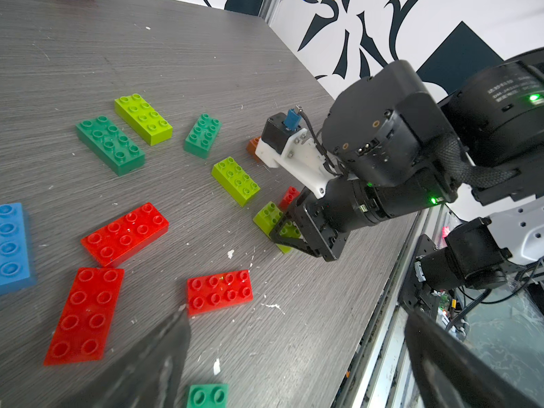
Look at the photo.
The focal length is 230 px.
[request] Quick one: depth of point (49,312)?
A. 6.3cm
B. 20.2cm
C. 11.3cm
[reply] B
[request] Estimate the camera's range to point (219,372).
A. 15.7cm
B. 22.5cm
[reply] B
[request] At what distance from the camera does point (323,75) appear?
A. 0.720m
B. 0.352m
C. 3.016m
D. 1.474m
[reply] A
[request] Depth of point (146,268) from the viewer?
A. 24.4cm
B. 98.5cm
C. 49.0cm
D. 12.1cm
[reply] A
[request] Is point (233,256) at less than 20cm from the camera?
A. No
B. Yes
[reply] A
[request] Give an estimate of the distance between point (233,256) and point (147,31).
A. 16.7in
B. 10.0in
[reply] A
